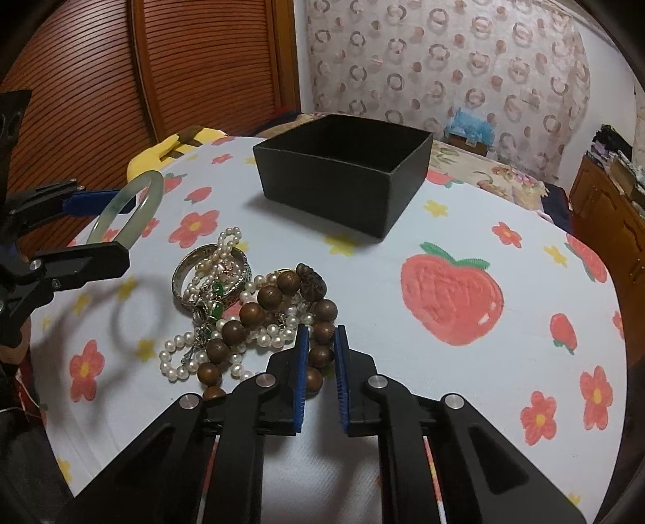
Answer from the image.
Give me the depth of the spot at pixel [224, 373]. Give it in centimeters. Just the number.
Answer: 12.5
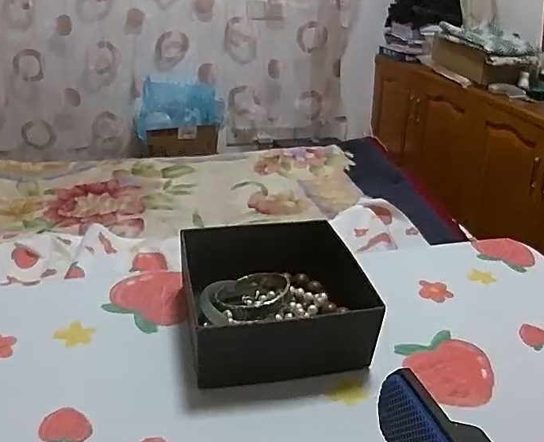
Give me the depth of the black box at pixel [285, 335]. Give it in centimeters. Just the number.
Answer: 30.8
